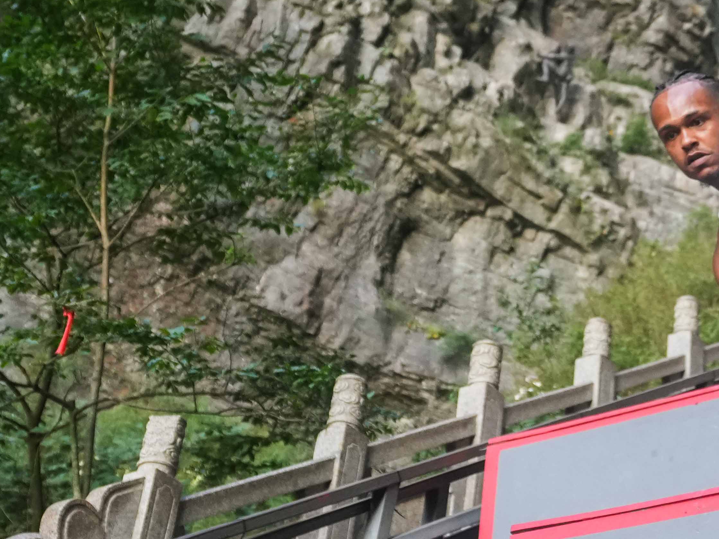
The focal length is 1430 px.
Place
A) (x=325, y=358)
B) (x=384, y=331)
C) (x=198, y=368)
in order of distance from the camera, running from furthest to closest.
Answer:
(x=384, y=331)
(x=325, y=358)
(x=198, y=368)

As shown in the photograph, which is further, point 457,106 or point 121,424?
point 457,106

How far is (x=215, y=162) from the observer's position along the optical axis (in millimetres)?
9817

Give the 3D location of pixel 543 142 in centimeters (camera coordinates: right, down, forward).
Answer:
(227, -158, 1777)

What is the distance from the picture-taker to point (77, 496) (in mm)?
8205

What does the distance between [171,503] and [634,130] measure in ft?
43.1

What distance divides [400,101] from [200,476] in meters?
7.02

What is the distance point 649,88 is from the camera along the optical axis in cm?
1978

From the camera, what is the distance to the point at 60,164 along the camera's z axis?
1002 centimetres

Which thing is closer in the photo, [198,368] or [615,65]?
[198,368]

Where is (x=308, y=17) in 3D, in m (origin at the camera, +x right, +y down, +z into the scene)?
(-0.57, -2.87, 16.50)

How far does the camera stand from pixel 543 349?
1546 cm

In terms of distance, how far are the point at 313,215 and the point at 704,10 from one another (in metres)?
8.18

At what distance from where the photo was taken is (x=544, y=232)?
1692cm

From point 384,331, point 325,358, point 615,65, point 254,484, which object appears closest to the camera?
point 254,484

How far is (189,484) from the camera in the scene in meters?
11.4

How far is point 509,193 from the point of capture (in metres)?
16.9

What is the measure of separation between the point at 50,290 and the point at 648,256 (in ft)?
27.8

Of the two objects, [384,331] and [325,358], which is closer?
[325,358]

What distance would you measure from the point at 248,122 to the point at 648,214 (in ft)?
24.8

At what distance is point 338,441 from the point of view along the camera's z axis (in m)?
7.46

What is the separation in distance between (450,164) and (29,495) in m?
7.80

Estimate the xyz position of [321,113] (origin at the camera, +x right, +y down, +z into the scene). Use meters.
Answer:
(-0.31, -1.33, 12.45)
